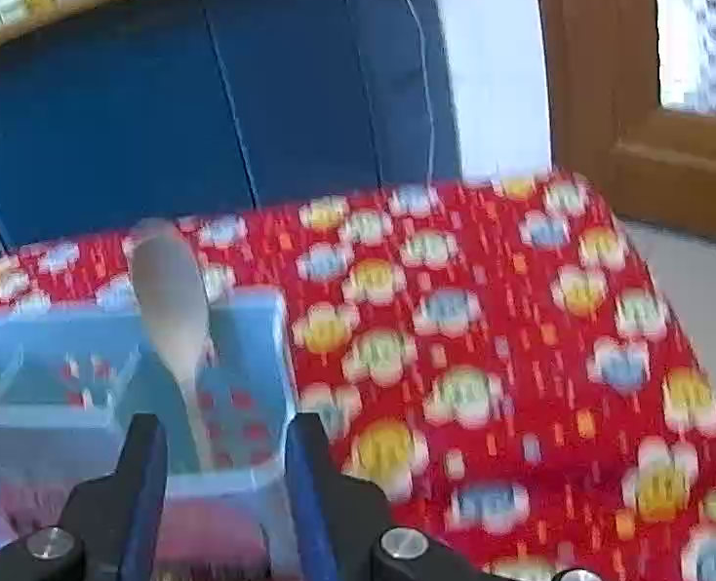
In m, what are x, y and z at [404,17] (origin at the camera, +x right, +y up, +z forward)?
(0.137, 0.654, 1.345)

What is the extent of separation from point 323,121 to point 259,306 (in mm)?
1053

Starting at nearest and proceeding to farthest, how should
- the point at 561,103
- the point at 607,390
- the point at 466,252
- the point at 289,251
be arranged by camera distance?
1. the point at 607,390
2. the point at 466,252
3. the point at 289,251
4. the point at 561,103

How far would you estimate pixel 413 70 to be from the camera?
1.424 m

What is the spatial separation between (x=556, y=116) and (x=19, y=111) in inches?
48.74

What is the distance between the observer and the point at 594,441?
26.2 centimetres

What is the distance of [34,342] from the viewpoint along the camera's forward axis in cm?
23.6

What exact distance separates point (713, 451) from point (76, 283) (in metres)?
0.467

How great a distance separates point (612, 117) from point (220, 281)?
49.02 inches

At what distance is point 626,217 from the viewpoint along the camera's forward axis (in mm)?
1460

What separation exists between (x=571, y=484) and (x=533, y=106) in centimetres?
139.8

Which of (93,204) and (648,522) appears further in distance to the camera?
(93,204)

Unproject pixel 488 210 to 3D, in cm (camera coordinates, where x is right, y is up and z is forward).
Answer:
(10.2, 6.0, 45.2)

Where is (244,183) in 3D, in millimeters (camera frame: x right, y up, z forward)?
(-205, 196, 1072)

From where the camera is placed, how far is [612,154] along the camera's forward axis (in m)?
1.393

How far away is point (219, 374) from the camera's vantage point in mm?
241

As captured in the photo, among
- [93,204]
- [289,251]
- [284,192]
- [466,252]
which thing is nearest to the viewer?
[466,252]

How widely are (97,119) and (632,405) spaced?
803mm

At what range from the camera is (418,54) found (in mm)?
1427

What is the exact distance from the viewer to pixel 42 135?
73.4 centimetres

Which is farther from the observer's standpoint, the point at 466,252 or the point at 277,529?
the point at 466,252

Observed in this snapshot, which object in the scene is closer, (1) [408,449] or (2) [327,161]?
(1) [408,449]

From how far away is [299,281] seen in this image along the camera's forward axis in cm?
40.9
